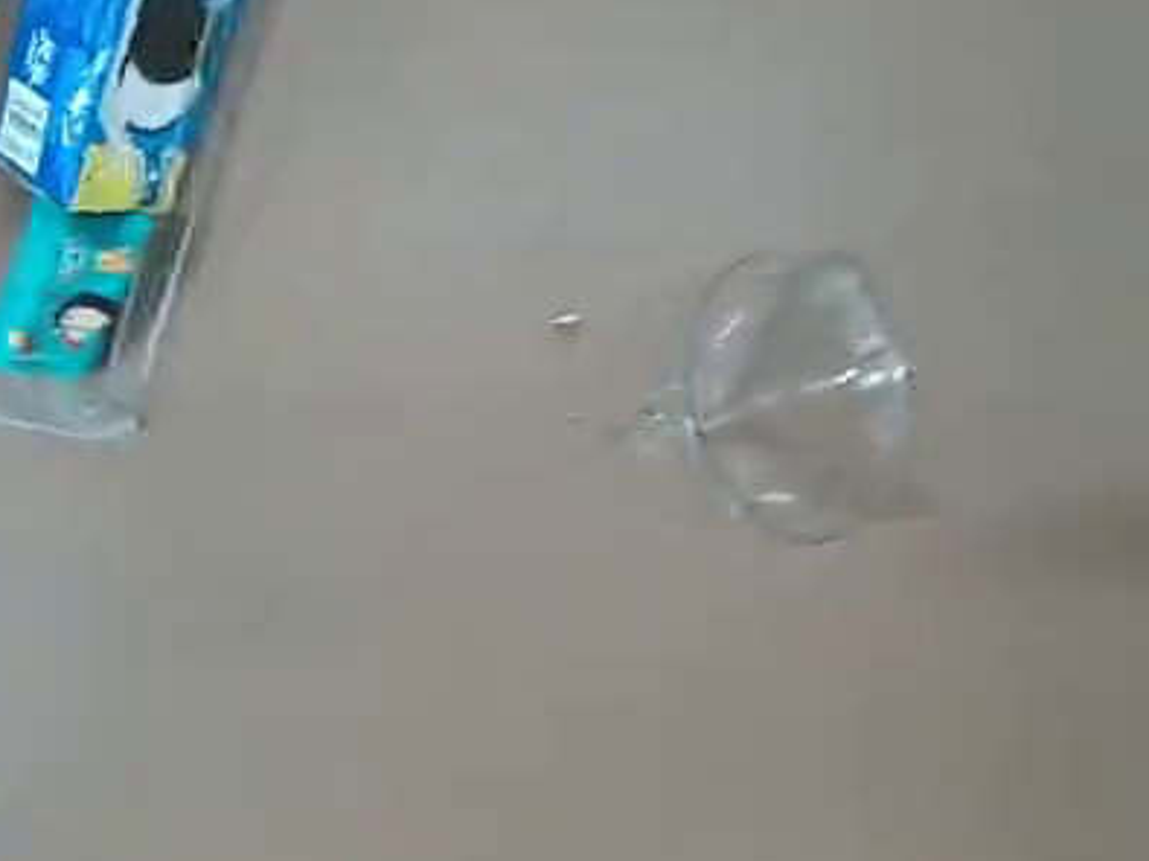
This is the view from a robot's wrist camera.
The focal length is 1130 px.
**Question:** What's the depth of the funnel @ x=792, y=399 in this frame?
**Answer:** ~478 mm

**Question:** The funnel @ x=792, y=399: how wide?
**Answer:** ~103 mm

